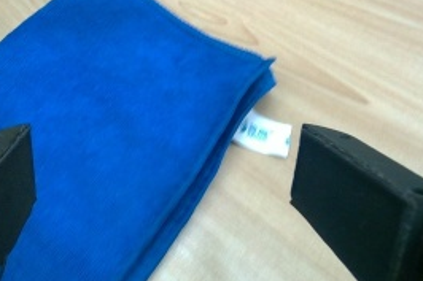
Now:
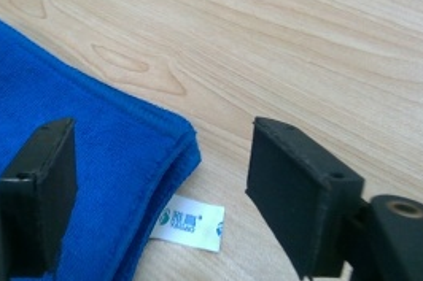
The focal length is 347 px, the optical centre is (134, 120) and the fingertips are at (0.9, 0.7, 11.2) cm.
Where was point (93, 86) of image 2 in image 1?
[186, 27]
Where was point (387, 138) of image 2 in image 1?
out of view
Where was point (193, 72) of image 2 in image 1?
[263, 28]
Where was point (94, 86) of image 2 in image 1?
[187, 28]
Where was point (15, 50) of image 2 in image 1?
out of view
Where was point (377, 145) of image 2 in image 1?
[420, 94]
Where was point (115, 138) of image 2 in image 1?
[202, 67]
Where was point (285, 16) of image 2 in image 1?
out of view
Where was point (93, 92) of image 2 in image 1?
[185, 32]
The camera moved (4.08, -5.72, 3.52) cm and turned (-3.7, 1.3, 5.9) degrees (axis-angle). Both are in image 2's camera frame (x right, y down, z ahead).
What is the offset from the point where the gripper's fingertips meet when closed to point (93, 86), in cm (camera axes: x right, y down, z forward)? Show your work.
Same point in image 1: (186, 27)
Lens distortion: small
Corrected for the turn = (186, 27) rotated by (3.7, -1.3, -5.9) degrees = (168, -2)
Disparity in y = -2 - 86 = -88 px
Pixels from centre = -2 - 120 = -122 px
Depth = (focal length * move down - pixels from centre * move ahead) / disparity = (347 * (-5.72) - (-122) * 3.52) / (-88) = (-1984.84 - (-429.44)) / (-88) = -1555.4 / (-88) = 17.7 cm
Right of the camera = (x - centre x) * depth / focal length = (93 - 134) * 17.7 / 347 = -2.1 cm
Down from the camera = (y - centre y) * depth / focal length = (86 - 120) * 17.7 / 347 = -1.7 cm
From the fingertips = (right, down, depth) - fingertips = (-2.1, -1.7, 17.7) - (0.9, 0.7, 11.2) = (-3.0, -2.4, 6.5) cm
Between the fingers? no
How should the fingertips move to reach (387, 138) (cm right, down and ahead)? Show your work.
Same point in image 1: out of view, so can't triangulate
Estimated depth: about 16.9 cm
Right of the camera = (x - centre x) * depth / focal length = (387 - 134) * 16.9 / 347 = 12.3 cm
Down from the camera = (y - centre y) * depth / focal length = (138 - 120) * 16.9 / 347 = 0.9 cm
From the fingertips = (right, down, depth) - fingertips = (12.3, 0.9, 16.9) - (0.9, 0.7, 11.2) = (11.4, 0.2, 5.7) cm
Between the fingers? no
